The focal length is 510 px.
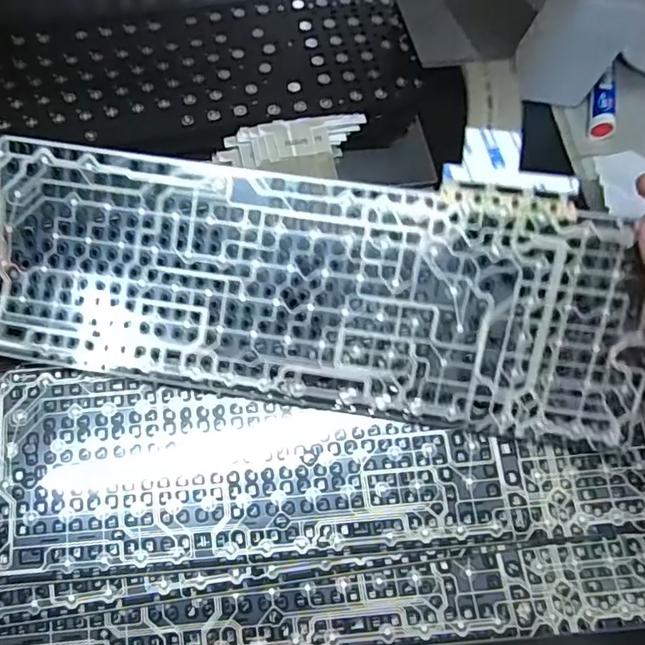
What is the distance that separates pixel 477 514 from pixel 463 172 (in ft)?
0.594

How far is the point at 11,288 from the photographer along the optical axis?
0.272 meters

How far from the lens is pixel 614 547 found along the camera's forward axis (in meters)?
0.293

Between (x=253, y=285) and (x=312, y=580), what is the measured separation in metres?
0.162

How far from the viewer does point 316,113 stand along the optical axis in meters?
0.407

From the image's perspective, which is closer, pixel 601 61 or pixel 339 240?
pixel 339 240

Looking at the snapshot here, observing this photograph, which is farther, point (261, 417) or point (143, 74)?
point (143, 74)

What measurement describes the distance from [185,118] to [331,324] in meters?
0.203

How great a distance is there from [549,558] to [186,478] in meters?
0.197

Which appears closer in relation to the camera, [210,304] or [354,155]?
[210,304]

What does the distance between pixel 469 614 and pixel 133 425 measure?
0.203 m

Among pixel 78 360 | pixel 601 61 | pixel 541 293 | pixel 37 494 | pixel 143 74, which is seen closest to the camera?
pixel 37 494

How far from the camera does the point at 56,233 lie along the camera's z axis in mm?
280

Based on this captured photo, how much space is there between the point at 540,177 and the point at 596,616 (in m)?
0.227

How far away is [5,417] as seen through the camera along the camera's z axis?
25.5 centimetres

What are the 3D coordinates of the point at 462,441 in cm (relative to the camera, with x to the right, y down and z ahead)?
(7.4, 6.9, 29.8)

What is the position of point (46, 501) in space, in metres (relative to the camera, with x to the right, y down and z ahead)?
(-0.147, 0.094, 0.240)

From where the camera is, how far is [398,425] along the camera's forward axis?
0.294 metres

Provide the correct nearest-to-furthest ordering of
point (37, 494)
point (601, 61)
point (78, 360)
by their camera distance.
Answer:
point (37, 494), point (78, 360), point (601, 61)

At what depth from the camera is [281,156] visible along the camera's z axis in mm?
383

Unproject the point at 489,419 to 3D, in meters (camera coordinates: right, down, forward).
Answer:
(0.088, 0.056, 0.300)

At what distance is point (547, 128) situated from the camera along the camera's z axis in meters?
0.501

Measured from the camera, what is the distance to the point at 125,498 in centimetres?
24.9
